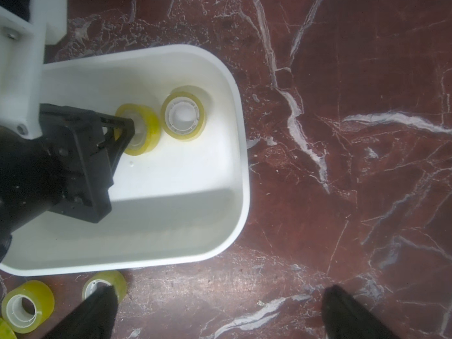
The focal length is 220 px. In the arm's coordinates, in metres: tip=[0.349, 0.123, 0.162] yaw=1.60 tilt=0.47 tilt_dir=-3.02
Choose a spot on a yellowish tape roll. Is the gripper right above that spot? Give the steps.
Yellowish tape roll: at (139, 113)
Spot straight below the gripper: (223, 239)
Error right in the image ≈ -0.088 m
Error up in the image ≈ 0.106 m
Image right, in the arm's axes = (cos(yaw), sin(yaw)) = (cos(1.60), sin(1.60)) = (-0.029, 1.000)
Image up, in the arm's axes = (-sin(yaw), cos(yaw)) = (-1.000, -0.029)
Move = error right × image right + error up × image up = -0.088 × (-0.029, 1.000) + 0.106 × (-1.000, -0.029) = (-0.103, -0.091) m
Goal = tip + move = (0.349, 0.123) + (-0.103, -0.091) = (0.246, 0.032) m
Distance to move = √((-0.103)² + (-0.091)²) = 0.137 m
Lined up (within 0.02 m)? 0.137 ≥ 0.02, so no
